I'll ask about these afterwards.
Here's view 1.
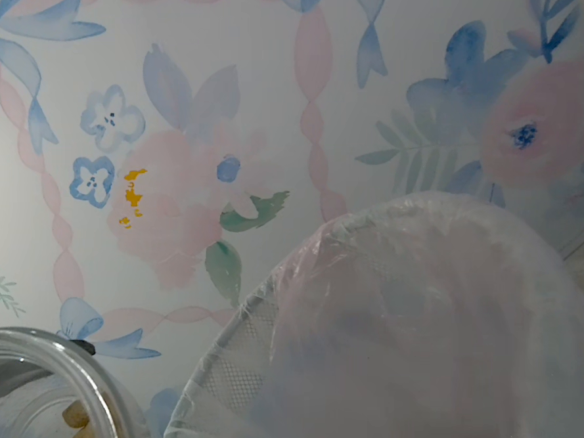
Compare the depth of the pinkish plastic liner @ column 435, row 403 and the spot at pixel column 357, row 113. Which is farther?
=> the spot at pixel column 357, row 113
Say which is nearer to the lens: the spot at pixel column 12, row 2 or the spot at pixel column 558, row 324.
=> the spot at pixel column 558, row 324
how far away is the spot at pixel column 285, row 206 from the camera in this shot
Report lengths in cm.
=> 57.4 cm
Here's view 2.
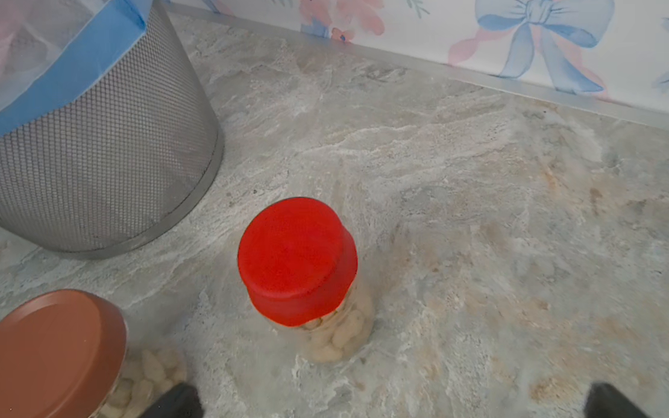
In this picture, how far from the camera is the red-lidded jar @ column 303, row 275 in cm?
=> 24.2 cm
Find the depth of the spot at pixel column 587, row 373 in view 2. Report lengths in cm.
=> 28.7 cm
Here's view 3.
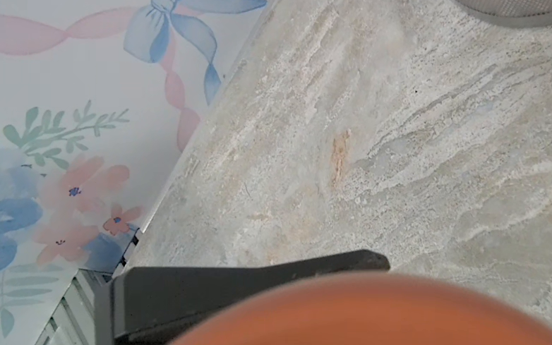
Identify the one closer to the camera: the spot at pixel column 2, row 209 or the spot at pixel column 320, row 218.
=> the spot at pixel column 320, row 218
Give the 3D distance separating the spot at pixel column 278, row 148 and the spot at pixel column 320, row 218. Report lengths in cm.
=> 9.7 cm
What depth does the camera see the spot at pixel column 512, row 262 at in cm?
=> 31.7 cm
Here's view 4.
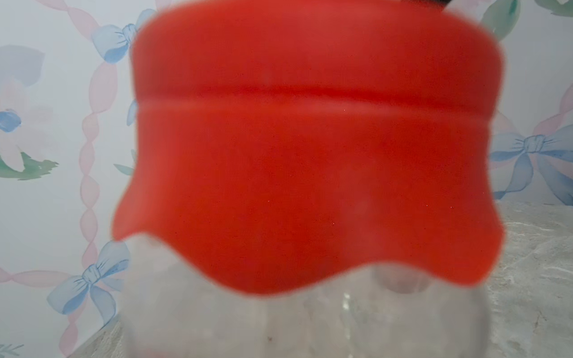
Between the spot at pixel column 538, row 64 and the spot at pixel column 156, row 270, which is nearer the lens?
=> the spot at pixel column 156, row 270
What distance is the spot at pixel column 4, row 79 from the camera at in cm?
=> 44.5 cm
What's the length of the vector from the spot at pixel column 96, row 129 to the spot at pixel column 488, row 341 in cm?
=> 63.7 cm
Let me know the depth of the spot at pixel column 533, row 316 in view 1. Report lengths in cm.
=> 16.4 cm
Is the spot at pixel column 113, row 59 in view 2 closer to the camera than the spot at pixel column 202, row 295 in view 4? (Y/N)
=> N
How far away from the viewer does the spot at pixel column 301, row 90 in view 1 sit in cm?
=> 54.8 cm
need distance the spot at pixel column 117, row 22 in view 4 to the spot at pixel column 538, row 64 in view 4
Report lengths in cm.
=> 68.0 cm
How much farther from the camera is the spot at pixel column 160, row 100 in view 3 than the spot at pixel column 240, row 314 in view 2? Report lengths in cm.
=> 25.7 cm
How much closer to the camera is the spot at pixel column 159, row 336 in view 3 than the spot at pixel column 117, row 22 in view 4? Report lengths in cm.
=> 40.6 cm
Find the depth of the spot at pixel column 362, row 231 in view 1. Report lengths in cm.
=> 30.4 cm
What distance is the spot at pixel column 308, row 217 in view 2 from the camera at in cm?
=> 25.9 cm
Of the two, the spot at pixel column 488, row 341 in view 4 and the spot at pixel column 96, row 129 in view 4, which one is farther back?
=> the spot at pixel column 96, row 129 in view 4
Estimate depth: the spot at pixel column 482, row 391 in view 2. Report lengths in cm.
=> 30.1 cm
